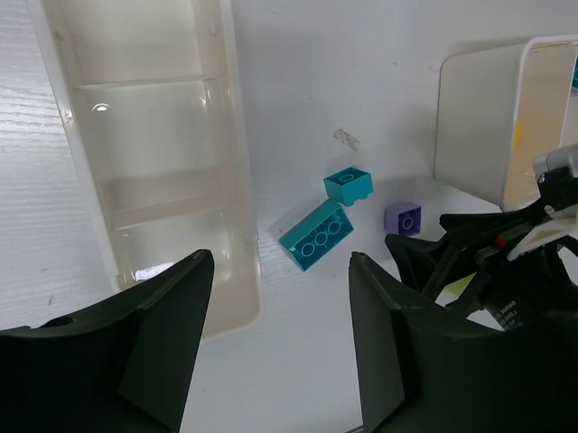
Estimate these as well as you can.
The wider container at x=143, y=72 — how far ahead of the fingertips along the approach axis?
approximately 14.7 centimetres
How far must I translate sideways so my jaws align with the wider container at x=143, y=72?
left: 9.5 centimetres
